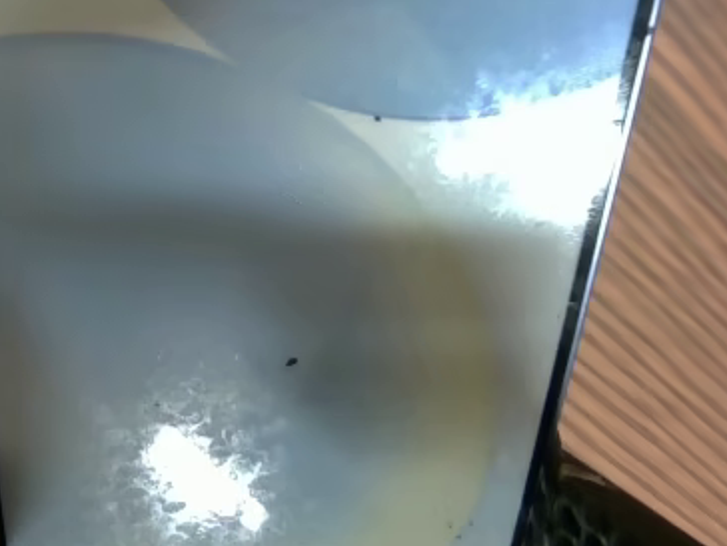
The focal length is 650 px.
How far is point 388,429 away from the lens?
0.087 metres

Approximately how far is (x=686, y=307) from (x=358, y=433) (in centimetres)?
11.3

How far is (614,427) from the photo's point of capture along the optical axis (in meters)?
0.179

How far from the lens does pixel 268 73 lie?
7.0 cm

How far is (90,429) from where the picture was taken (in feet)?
0.269

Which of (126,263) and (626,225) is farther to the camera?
(626,225)

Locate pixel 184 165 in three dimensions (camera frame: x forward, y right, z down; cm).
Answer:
(7.2, -2.1, -1.2)

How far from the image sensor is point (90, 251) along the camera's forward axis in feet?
0.243

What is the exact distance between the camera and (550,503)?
0.298ft

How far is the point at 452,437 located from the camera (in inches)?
3.47

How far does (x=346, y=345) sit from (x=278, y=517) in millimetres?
28

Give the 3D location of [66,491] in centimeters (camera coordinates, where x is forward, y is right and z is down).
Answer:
(8.5, -4.1, 3.0)

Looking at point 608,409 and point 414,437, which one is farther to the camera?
point 608,409

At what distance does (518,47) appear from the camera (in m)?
0.072

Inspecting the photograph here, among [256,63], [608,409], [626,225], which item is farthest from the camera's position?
[608,409]

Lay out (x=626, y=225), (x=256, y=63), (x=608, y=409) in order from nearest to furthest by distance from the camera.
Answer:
(x=256, y=63), (x=626, y=225), (x=608, y=409)

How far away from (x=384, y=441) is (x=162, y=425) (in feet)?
0.096

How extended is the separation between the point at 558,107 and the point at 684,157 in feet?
0.294

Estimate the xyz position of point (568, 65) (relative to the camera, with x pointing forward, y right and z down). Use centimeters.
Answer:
(7.3, 2.2, -2.3)

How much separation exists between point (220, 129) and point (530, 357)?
0.047 metres

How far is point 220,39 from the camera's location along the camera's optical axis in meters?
0.068

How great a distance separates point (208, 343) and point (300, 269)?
1.5cm

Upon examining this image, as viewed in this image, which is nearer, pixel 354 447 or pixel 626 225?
pixel 354 447
